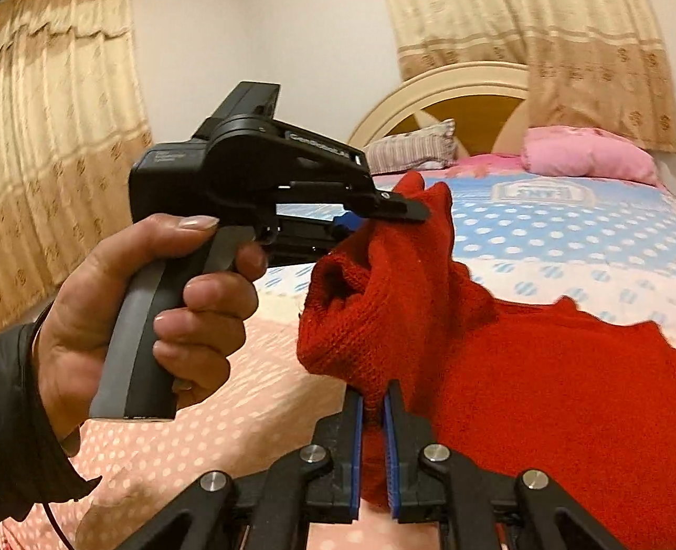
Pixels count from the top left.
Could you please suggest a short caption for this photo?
Grippers holding a knitted garment
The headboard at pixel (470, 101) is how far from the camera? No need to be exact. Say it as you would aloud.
one hundred thirty-seven centimetres
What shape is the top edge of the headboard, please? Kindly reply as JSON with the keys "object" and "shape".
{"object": "headboard", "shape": "arched"}
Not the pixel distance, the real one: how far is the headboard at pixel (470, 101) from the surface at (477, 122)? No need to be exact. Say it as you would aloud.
twelve centimetres
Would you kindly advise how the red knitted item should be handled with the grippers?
Please grip the fabric gently and avoid pulling hard, so that the knit doesn't stretch or snag.
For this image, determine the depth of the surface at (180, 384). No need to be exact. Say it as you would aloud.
twelve centimetres
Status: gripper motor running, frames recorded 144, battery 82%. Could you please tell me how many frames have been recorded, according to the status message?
The status message says that 144 frames have been recorded.
